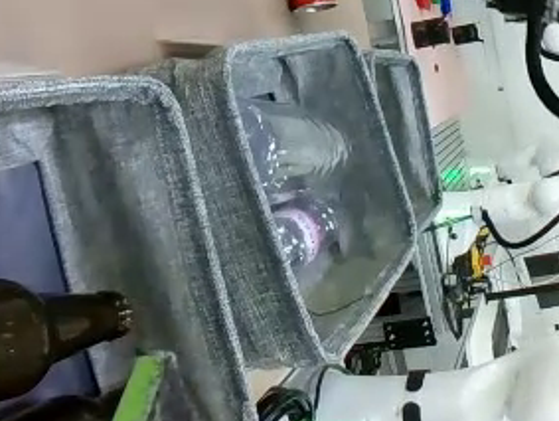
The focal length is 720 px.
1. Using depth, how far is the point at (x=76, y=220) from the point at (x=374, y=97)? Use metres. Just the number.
0.363
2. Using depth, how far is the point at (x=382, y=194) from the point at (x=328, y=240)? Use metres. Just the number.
0.071
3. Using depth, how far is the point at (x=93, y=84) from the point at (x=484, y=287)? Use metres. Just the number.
2.188
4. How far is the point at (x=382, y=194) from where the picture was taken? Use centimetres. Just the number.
69.7
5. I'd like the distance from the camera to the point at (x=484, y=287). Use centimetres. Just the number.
234.8
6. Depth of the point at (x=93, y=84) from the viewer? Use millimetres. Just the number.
329
